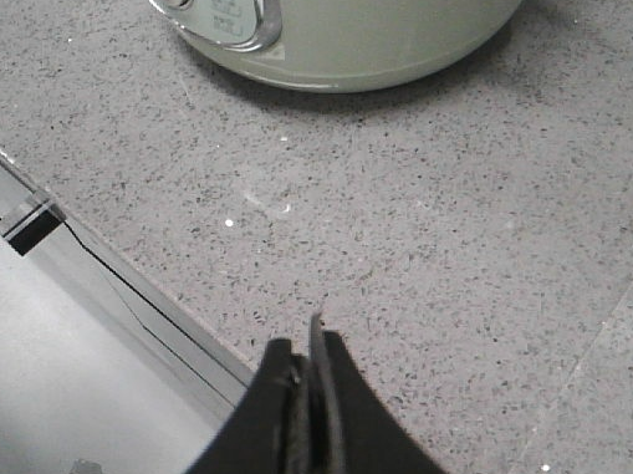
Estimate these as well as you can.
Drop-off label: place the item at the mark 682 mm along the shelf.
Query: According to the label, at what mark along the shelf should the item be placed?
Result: The item should be placed at the 682 mm mark.
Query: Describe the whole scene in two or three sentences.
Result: A pale green, rounded object with a silvery panel on its side sits on a speckled grey surface. A smooth, light grey area with a dark block at its edge lies to the left. Dark, blurry gripper fingers reach in from the bottom.
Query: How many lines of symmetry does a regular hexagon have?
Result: A regular hexagon has six lines of symmetry.
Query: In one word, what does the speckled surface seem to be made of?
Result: Stone
Query: What is the distance between the camera and the spot at (614, 297)?
Result: 30.2 cm.
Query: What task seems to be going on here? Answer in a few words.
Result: Possibly a gripper working at a counter
